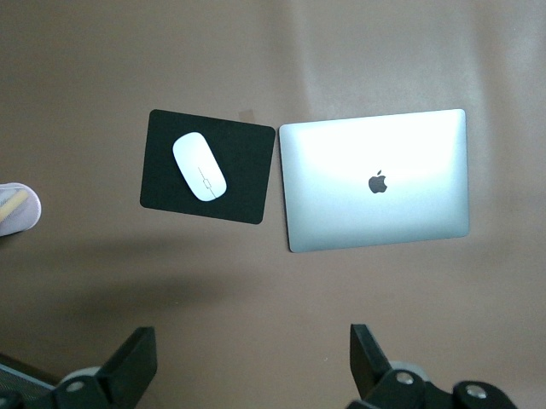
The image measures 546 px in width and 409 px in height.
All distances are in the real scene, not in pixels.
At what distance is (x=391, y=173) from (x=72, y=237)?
54.1 cm

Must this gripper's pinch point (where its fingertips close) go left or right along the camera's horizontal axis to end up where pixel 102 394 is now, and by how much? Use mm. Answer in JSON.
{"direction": "left", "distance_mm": 43}

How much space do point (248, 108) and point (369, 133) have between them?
0.655 feet

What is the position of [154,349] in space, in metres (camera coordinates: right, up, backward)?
(-0.055, -0.065, -0.150)

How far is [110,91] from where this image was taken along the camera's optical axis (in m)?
0.529

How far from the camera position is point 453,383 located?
584mm

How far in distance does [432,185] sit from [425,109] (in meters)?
0.124

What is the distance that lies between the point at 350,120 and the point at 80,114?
437 millimetres

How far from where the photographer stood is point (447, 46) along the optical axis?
524mm

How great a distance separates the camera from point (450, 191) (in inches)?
21.44

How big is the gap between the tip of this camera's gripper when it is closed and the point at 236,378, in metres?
0.484

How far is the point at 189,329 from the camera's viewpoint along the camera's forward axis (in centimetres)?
57.0

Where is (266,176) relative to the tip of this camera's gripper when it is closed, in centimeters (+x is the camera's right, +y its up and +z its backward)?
(-0.5, 11.4, -38.0)

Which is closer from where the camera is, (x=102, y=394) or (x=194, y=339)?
(x=102, y=394)

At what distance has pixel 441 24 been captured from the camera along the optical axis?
1.709 feet

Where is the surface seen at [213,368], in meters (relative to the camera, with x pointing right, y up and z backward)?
(-0.109, -0.282, -0.578)

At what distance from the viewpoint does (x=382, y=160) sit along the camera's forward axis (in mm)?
538

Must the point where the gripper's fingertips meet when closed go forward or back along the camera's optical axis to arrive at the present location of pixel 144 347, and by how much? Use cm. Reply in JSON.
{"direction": "back", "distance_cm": 2.7}

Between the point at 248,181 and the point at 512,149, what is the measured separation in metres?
0.439

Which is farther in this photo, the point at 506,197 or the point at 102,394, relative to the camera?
the point at 506,197

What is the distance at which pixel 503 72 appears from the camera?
1.734 feet

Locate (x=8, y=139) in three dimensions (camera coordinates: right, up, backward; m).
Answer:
(-0.437, 0.113, -0.535)

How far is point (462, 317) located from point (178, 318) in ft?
1.618

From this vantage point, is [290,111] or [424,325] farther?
[424,325]

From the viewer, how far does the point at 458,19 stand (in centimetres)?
52.0
